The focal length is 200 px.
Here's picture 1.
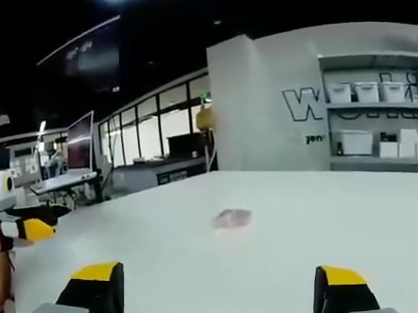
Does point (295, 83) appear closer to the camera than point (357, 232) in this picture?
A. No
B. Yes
A.
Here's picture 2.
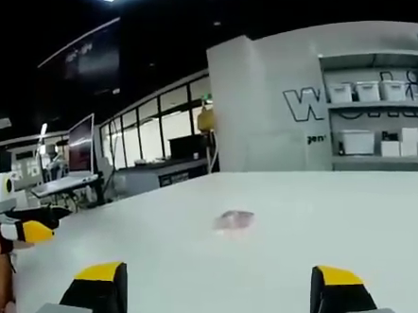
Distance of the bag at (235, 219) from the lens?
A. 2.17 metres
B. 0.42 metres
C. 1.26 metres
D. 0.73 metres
B.
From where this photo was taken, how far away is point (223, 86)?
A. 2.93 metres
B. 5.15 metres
A.
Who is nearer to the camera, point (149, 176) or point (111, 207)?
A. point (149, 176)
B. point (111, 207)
B.
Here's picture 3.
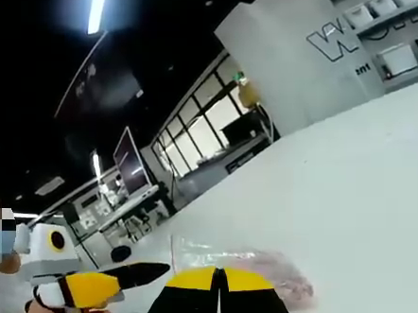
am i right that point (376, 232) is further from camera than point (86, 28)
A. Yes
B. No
B.
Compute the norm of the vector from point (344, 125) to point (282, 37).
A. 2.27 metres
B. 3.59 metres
A.
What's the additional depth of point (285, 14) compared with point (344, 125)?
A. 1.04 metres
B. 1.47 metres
B.
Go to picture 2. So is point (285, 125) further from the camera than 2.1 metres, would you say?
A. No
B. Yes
B.
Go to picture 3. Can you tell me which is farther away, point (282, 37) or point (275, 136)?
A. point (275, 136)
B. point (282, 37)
A.
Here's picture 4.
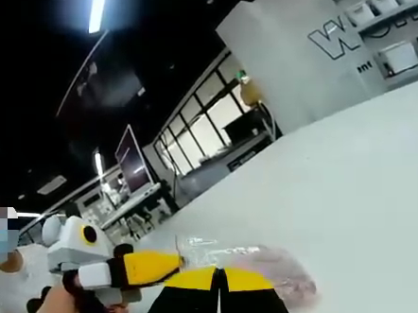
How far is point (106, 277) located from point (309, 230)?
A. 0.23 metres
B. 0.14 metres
A.
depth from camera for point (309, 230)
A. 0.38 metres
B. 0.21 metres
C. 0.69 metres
B.
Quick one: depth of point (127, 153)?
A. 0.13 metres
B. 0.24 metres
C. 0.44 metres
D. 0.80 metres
D.
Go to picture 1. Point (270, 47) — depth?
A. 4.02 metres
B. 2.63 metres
B.
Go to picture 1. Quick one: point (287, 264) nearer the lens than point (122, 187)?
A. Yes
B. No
A.
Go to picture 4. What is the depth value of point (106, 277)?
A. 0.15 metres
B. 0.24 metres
A.
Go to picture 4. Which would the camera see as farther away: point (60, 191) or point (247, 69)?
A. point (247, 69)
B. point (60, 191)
B.
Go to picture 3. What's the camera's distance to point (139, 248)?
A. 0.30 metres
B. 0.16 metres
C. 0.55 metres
C.
